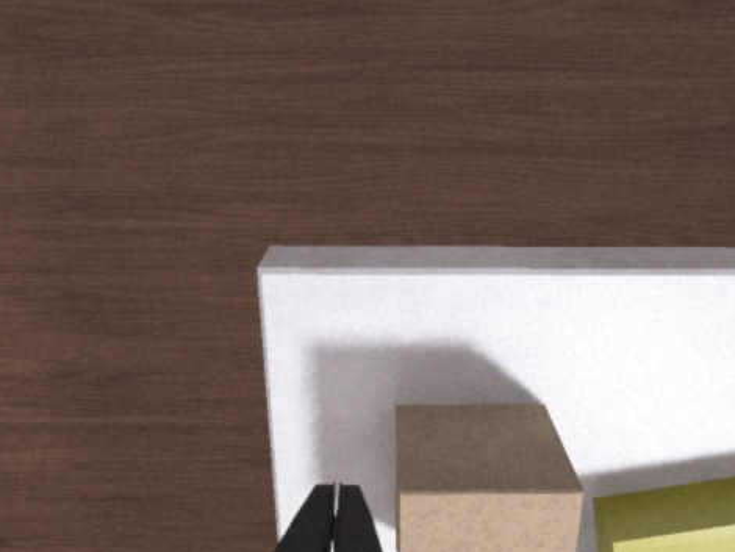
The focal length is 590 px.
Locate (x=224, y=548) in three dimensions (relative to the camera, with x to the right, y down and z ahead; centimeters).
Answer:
(-35.0, 66.7, 146.9)

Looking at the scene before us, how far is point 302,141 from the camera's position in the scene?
111.1 centimetres

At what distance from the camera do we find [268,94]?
3.552 ft

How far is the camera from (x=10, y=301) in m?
1.246

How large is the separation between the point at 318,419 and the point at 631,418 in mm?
126

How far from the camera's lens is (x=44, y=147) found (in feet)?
3.710

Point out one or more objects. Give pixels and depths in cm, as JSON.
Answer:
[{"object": "box", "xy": [484, 521], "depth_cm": 19.2}]

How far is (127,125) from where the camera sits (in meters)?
1.111

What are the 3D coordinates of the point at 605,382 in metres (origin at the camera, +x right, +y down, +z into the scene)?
(0.094, 0.042, 0.230)

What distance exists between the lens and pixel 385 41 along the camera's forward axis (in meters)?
1.044

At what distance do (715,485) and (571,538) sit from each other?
0.299 feet

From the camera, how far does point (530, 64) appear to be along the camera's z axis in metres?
1.049

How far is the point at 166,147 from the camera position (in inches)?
44.22
